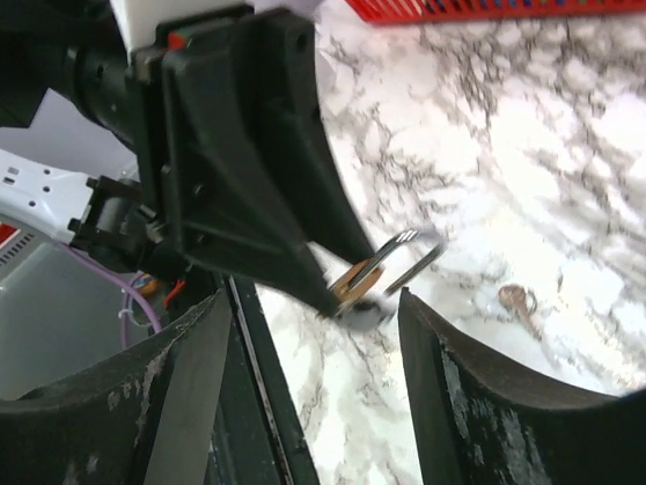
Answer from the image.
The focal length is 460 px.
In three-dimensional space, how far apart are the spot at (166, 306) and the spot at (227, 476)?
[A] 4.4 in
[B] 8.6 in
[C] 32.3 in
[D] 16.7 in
[B]
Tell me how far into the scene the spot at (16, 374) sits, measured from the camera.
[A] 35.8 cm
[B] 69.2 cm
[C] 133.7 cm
[B]
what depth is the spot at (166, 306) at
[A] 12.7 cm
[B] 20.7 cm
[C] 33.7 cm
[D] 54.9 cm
[D]
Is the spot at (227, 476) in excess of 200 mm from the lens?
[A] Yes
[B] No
[A]
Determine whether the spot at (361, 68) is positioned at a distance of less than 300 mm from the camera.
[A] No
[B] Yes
[A]
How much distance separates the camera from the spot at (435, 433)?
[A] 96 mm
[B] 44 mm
[A]
